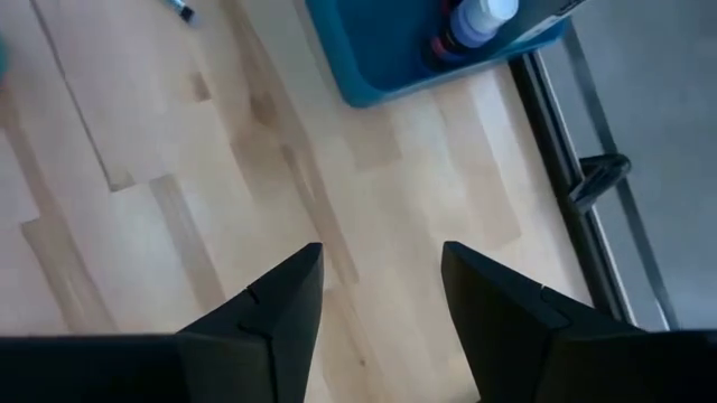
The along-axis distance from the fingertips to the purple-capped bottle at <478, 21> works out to 17.4 centimetres.
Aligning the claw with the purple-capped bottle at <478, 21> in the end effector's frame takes 7.1 centimetres right and 8.1 centimetres up.
